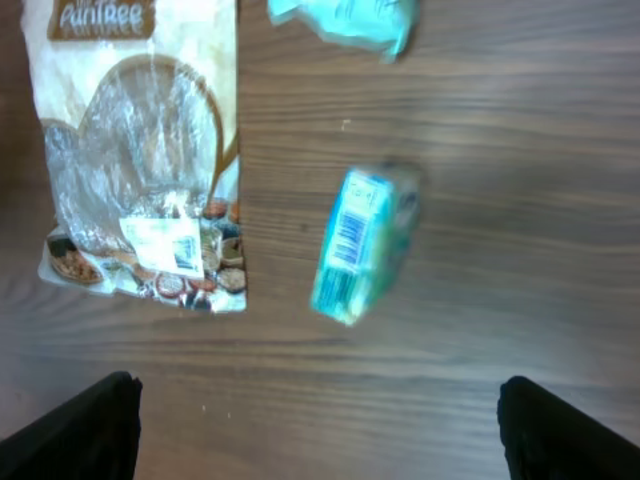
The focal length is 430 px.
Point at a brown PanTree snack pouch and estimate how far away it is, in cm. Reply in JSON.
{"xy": [131, 58], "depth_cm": 24.9}
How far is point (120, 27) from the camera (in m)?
0.245
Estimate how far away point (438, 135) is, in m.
0.221
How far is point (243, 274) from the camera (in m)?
0.287
